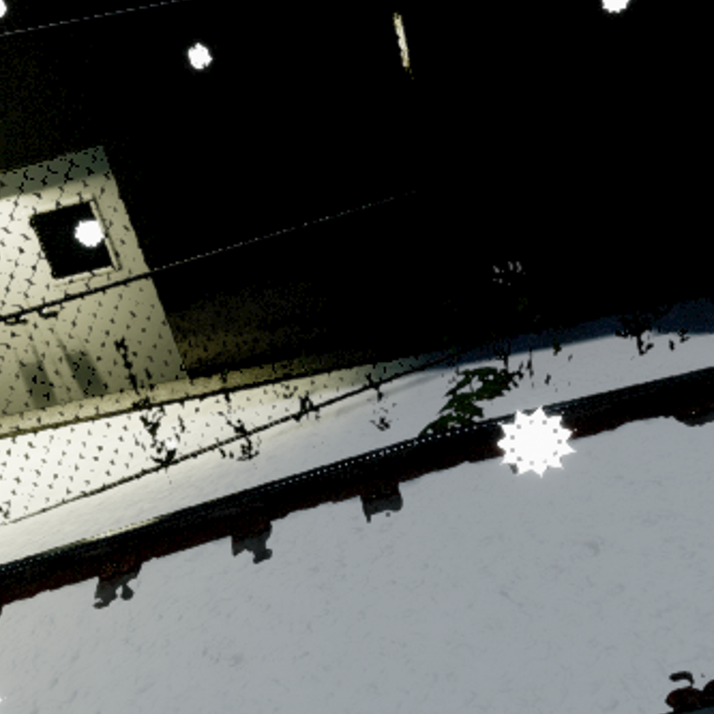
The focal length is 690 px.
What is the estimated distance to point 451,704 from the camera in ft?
7.05

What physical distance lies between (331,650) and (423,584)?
0.48 meters

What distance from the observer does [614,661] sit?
2.14m

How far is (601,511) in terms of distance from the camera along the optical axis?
9.89 feet

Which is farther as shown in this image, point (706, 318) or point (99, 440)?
point (99, 440)

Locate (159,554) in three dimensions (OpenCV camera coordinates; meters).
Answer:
(-1.05, 1.06, 3.61)

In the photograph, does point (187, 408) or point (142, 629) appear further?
point (187, 408)

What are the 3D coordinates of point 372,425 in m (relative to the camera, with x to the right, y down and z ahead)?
(0.10, 0.48, 4.59)

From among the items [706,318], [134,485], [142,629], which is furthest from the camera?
[706,318]

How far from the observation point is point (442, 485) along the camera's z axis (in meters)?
3.52

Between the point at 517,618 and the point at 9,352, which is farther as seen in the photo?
the point at 9,352

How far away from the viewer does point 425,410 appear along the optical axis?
15.1 feet

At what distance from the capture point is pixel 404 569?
117 inches

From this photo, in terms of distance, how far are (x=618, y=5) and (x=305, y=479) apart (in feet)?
10.9

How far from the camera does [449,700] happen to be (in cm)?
216

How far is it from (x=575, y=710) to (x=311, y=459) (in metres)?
2.47

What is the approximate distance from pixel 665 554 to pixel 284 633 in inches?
61.1

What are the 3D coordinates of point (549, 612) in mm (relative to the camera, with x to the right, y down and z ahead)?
(710, 946, 2437)

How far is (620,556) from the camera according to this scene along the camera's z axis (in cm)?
266

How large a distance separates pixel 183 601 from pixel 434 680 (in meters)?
1.40

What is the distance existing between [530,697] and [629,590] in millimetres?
611

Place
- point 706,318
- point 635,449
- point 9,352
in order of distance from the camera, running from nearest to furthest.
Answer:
point 635,449
point 706,318
point 9,352

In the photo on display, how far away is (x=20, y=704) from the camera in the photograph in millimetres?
2766
